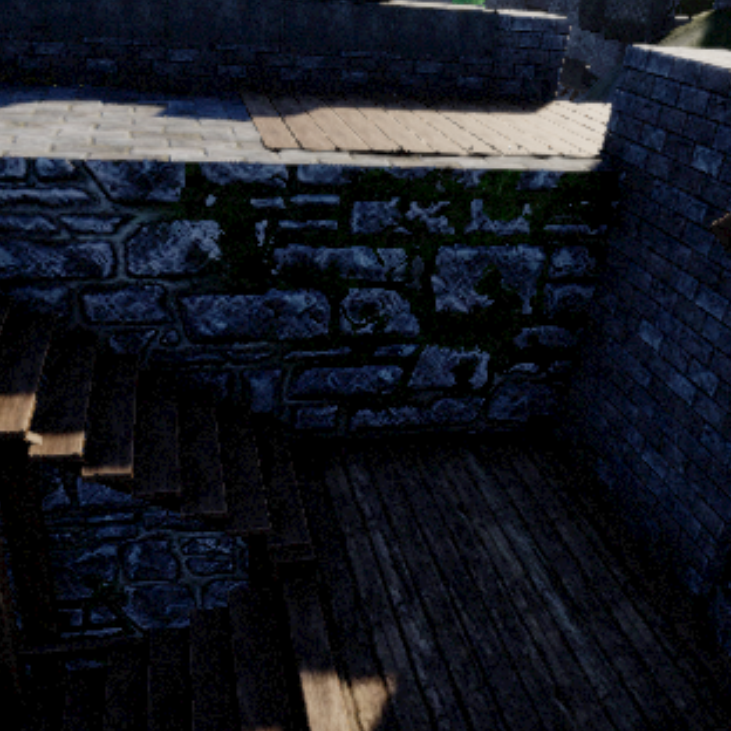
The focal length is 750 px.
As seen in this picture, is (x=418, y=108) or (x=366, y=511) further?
(x=418, y=108)

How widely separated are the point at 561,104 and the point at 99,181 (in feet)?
21.3

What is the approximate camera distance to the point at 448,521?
22.4 feet

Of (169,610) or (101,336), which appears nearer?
(101,336)

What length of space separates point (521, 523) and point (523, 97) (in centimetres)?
589

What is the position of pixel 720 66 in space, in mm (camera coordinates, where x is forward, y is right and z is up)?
(5828, 2627, 2217)

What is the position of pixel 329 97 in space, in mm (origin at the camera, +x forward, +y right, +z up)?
(9077, -461, 3205)

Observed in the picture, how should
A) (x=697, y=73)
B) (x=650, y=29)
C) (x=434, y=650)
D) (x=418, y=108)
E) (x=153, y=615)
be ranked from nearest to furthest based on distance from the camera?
1. (x=434, y=650)
2. (x=697, y=73)
3. (x=153, y=615)
4. (x=418, y=108)
5. (x=650, y=29)

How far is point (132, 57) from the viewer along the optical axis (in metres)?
8.70

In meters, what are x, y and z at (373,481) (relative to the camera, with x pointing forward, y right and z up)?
(7.25, 0.06, -1.13)

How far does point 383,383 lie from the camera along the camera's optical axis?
24.6 feet

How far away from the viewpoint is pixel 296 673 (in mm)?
5251

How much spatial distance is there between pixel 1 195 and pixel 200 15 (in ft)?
13.3

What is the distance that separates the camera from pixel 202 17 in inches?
341

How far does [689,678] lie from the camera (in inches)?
220

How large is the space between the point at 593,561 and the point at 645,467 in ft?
3.15

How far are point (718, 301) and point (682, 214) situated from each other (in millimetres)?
828

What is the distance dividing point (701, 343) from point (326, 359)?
3224 mm

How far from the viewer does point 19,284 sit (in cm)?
616

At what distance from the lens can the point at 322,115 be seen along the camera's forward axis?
316 inches

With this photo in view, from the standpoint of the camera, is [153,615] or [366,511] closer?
[366,511]

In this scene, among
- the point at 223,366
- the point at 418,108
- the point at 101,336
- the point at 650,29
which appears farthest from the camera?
the point at 650,29

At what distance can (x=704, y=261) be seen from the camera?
19.8ft
